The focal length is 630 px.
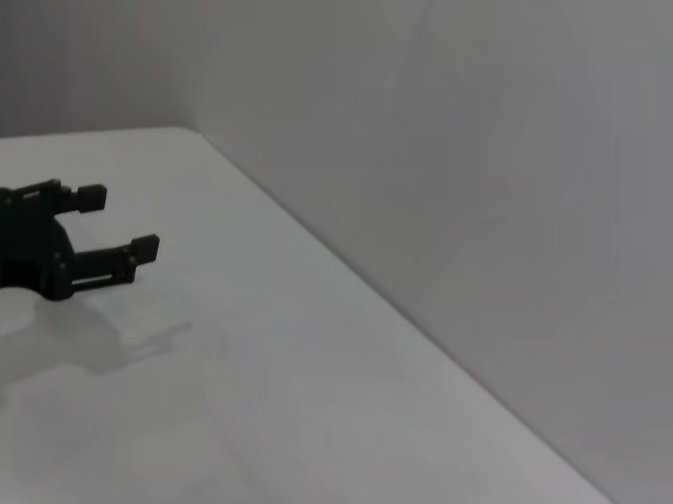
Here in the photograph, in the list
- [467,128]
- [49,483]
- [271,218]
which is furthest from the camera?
[271,218]

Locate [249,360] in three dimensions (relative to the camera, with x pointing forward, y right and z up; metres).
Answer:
(0.470, -0.069, -0.079)

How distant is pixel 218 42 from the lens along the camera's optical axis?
667 mm

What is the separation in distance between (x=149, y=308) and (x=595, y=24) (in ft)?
1.18

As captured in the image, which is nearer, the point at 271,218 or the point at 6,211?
the point at 6,211

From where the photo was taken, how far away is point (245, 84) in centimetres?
65.2

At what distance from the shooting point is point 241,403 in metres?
0.43

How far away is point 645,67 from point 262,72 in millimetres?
370

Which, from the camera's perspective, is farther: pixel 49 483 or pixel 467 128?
pixel 467 128

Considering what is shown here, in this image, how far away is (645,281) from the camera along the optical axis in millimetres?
399

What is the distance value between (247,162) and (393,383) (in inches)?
12.20

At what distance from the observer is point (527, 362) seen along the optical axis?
18.98 inches

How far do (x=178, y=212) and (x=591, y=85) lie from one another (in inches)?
14.75

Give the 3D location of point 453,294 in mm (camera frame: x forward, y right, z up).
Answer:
(518, 90, -33)

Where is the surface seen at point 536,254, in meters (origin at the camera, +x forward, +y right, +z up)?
(0.451, 0.136, -0.001)

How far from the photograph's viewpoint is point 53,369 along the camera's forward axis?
1.360ft

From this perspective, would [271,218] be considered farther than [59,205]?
Yes

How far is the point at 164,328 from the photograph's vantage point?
47.2cm

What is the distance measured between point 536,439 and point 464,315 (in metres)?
0.11

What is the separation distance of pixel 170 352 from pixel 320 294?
5.88 inches

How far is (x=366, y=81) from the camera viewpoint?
0.53 metres

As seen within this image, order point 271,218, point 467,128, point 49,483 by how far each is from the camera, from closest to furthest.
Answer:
point 49,483 < point 467,128 < point 271,218

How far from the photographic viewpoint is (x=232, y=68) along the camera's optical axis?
2.168 ft
